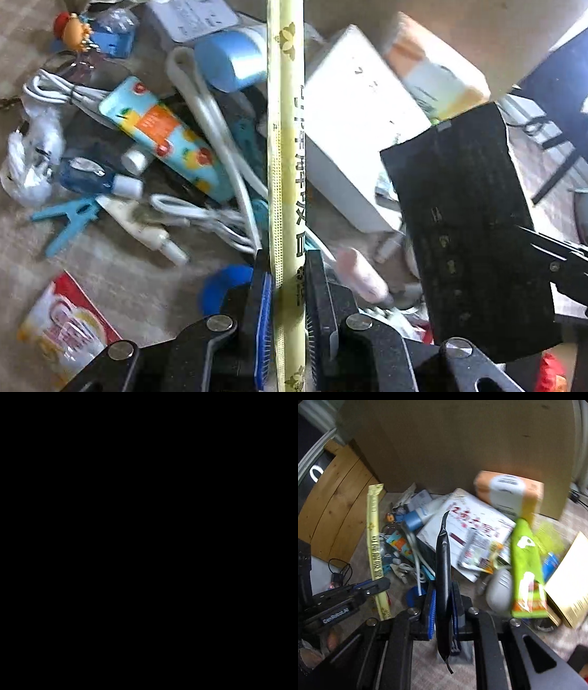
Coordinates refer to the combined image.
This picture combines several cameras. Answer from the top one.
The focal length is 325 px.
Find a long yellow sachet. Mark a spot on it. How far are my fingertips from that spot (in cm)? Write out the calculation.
Where the fingertips would meet: pixel (289, 259), depth ≈ 13.1 cm
Long yellow sachet: pixel (285, 155), depth ≈ 9.5 cm
Ahead = object depth - fingertip depth = 9.5 - 13.1 = -3.6 cm
Right of the fingertips ≈ -0.1 cm
Down from the fingertips ≈ -4.0 cm
Total distance = sqrt(ahead^2 + right^2 + down^2) = sqrt((-3.6)^2 + (-0.1)^2 + (-4.0)^2) = 5.4 cm
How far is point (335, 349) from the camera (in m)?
0.069
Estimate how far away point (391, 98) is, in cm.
24.6
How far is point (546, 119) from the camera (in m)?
0.450
